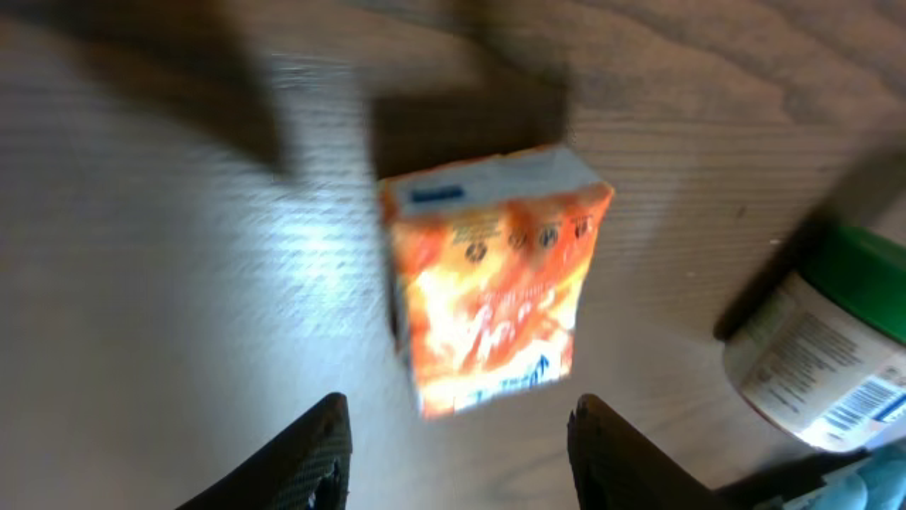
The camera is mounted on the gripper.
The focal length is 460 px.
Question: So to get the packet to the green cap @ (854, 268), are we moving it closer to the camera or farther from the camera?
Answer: farther

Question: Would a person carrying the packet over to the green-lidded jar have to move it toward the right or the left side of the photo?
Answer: right

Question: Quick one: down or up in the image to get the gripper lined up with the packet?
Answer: up

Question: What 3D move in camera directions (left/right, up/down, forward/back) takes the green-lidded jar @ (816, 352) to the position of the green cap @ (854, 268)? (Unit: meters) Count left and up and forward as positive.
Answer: -0.010, 0.035, -0.006

